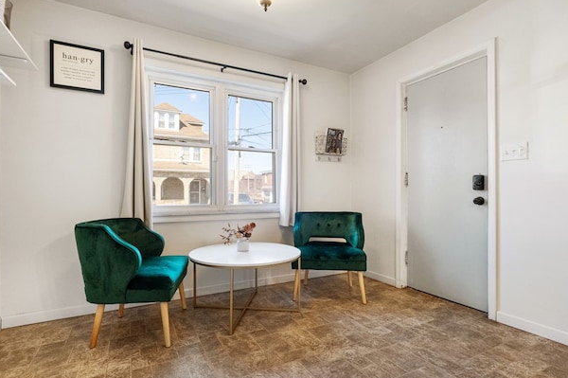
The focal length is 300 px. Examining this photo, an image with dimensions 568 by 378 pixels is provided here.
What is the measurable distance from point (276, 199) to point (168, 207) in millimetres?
1202

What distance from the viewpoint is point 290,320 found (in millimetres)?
2352

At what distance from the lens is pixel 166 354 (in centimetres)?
185

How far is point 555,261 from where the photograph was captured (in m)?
2.03

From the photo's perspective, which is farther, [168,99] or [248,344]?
[168,99]

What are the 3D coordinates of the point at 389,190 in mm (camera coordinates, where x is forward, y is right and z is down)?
(3324, 1182, 22)

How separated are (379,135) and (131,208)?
271cm

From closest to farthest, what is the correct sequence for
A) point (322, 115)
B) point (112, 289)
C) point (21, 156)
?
point (112, 289) → point (21, 156) → point (322, 115)

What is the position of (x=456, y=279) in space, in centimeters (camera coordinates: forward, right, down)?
(269, 157, 82)

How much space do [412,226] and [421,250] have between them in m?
0.26

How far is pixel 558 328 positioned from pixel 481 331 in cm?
45

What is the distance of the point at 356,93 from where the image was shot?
12.5ft

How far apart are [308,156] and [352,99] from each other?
1.03 m

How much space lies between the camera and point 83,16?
250 cm

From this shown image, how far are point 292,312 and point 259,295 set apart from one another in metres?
0.54

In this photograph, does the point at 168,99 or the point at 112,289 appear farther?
the point at 168,99

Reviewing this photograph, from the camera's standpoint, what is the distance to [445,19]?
2666mm

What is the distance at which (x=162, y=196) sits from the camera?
2.90 metres

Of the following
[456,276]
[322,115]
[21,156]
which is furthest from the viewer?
[322,115]

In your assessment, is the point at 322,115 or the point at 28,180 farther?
the point at 322,115

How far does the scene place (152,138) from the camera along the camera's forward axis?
2.87 m

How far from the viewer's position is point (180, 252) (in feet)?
9.45

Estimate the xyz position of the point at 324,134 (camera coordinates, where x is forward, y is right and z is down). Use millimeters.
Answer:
(3670, 497, -677)
